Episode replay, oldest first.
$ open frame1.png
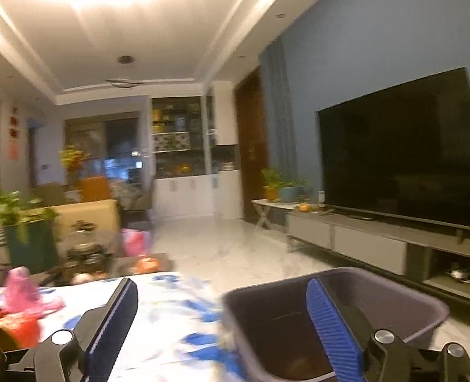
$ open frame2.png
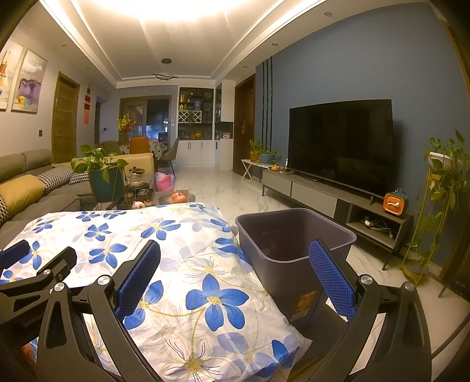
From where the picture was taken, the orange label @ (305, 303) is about 1.1 feet away.
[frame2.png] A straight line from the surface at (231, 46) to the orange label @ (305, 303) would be 12.4 feet long.
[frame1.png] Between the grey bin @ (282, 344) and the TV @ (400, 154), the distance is 5.0 feet.
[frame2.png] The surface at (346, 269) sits 0.2 feet from the camera.
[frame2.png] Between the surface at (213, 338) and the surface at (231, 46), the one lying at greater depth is the surface at (231, 46).
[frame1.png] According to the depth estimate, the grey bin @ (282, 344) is 1.2 feet from the camera.
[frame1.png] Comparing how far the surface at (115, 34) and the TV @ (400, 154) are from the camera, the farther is the surface at (115, 34).
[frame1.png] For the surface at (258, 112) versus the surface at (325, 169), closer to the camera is the surface at (325, 169).
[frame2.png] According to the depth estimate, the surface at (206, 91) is 15.1 feet from the camera.
